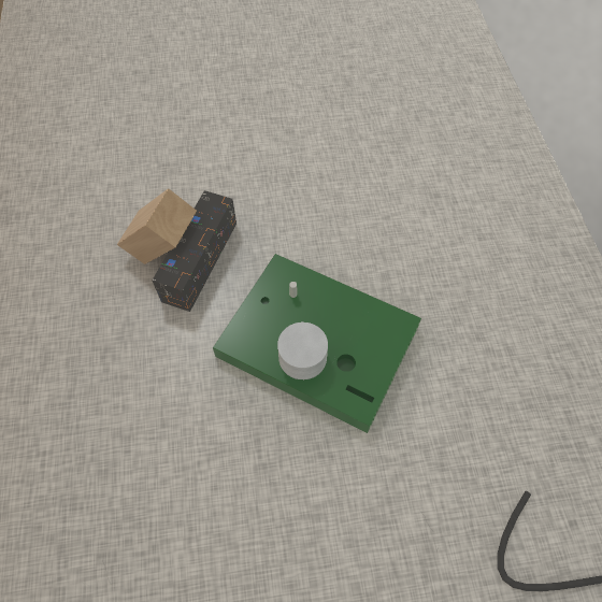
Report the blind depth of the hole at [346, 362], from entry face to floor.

around 0.3 inches

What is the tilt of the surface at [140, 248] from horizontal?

around 90°

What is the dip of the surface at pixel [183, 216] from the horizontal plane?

around 41°

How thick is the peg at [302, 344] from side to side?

around 1.7 inches

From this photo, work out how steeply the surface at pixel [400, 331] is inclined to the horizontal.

around 0°

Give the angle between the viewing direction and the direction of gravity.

around 30°

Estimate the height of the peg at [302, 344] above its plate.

around 1.1 inches

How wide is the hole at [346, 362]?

around 0.7 inches

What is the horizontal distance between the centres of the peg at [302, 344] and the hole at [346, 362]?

around 1.6 inches

